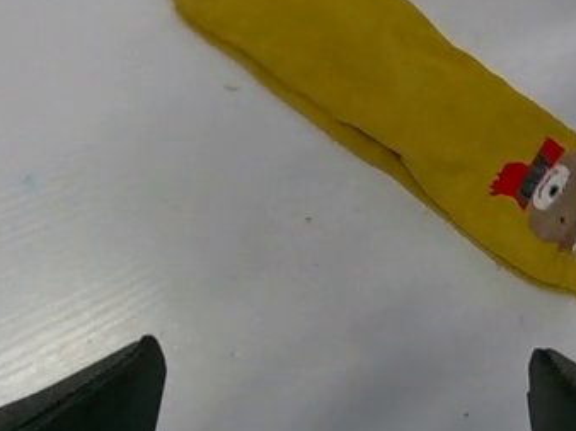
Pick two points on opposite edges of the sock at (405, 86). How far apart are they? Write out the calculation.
Real size: about 8.0 cm
Opposite edges: (353, 153), (444, 37)
Apparent size = sqrt((444 - 353)^2 + (153 - 37)^2) = 147 px
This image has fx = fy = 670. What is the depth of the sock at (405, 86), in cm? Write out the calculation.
Distance = focal length * real size / apparent size = 670 * 8.0 / 147 = 36.5 cm
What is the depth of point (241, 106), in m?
0.33
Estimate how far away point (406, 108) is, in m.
0.34
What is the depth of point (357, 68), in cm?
33.7
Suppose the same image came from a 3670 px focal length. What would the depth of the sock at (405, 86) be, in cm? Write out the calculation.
Distance = focal length * real size / apparent size = 3670 * 8.0 / 147 = 199.7 cm
